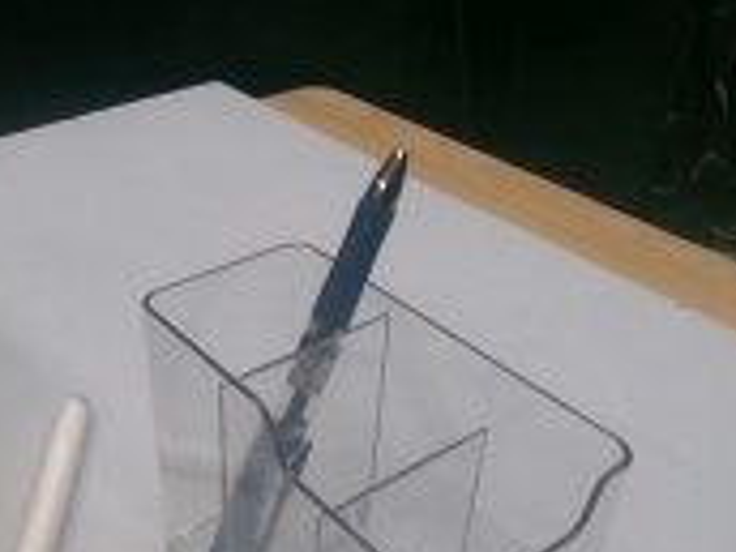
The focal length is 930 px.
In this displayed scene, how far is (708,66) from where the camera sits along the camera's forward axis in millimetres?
1977

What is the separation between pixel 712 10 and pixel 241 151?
1.560 metres

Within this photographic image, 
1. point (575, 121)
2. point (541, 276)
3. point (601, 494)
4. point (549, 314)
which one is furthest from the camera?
point (575, 121)

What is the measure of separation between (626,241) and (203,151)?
10.47 inches

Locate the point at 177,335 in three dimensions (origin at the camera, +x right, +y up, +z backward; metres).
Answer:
(-0.052, -0.016, -0.246)

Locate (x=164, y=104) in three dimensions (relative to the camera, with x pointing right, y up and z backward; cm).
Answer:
(-14.8, 12.3, -67.3)

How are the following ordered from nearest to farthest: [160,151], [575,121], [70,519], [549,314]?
[70,519] < [549,314] < [160,151] < [575,121]

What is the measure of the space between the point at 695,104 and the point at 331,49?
34.75 inches

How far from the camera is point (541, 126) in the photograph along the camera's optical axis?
1741 mm

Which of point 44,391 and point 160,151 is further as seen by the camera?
point 160,151

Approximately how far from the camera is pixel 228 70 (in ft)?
4.259

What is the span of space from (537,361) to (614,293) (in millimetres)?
78

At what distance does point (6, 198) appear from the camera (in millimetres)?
529

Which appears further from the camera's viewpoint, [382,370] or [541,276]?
[541,276]

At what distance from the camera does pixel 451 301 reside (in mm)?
467

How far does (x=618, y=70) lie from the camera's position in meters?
1.691

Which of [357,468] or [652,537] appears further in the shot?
[652,537]

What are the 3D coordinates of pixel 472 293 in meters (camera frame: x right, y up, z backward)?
(0.050, -0.010, -0.476)

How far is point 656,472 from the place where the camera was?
370mm

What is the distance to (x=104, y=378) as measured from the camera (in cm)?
39.0

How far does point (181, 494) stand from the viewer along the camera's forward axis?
27.9cm

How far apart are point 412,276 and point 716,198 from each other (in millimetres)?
1821

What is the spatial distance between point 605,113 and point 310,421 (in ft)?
5.087
